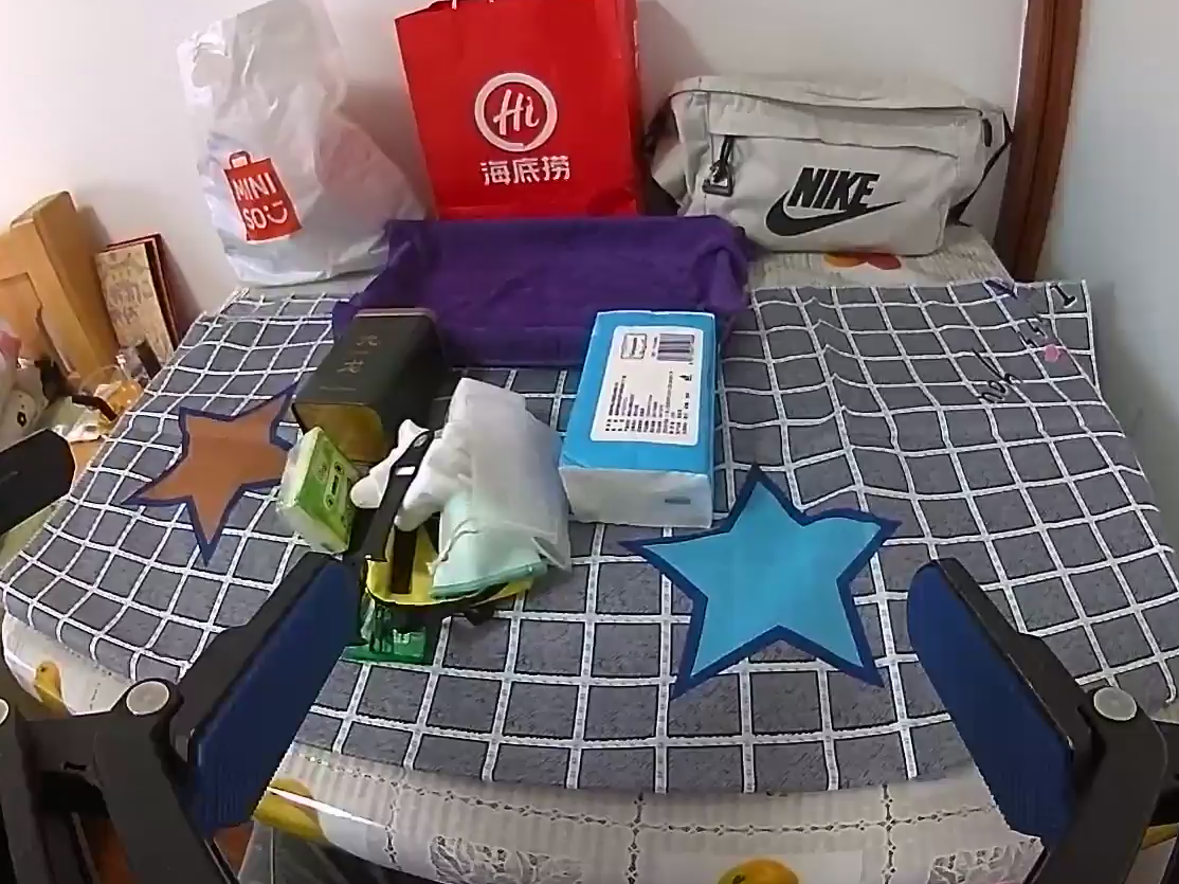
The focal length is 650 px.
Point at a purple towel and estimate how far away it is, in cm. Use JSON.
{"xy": [514, 294], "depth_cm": 62.3}
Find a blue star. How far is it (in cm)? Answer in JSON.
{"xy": [774, 571], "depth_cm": 36.7}
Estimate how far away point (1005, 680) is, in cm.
7.1
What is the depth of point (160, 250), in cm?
85.6
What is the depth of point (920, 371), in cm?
50.5
